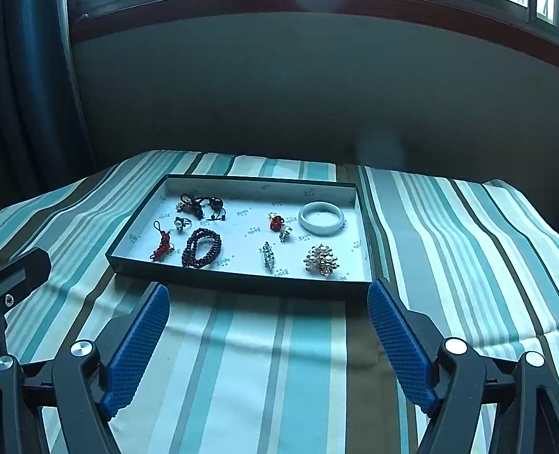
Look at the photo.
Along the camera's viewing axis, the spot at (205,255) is three hundred ninety-eight millimetres out.
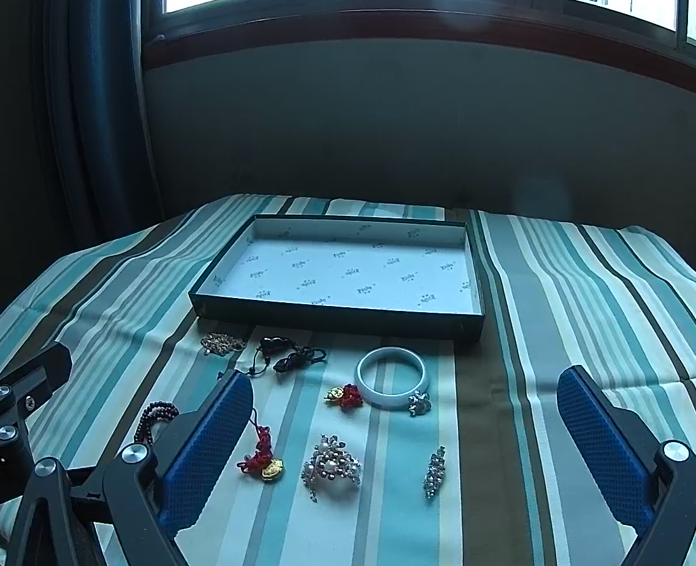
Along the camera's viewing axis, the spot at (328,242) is five hundred fifty-nine millimetres out.
